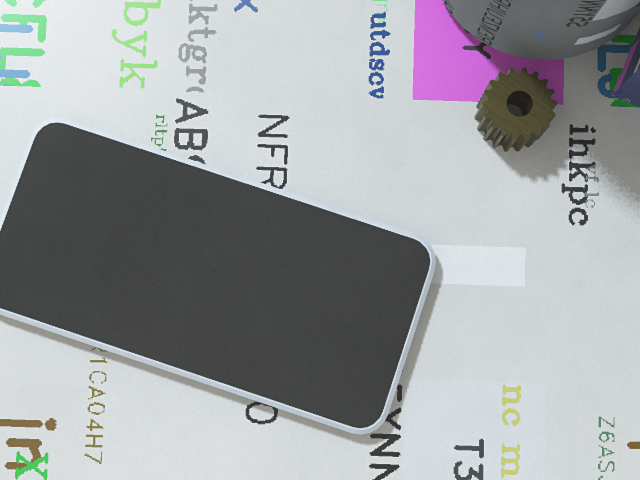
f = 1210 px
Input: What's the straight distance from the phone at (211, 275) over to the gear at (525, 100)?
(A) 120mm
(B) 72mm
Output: A
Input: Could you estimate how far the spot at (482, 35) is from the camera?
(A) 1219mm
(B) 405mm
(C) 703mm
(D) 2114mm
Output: B
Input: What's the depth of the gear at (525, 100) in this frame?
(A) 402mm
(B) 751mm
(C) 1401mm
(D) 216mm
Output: A
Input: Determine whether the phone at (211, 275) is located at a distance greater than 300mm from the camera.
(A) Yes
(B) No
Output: A
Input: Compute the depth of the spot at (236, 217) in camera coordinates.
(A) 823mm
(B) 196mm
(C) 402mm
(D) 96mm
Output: C
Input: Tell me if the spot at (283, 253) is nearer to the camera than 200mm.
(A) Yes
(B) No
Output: B
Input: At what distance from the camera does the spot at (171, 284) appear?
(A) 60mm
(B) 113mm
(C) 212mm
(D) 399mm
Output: D
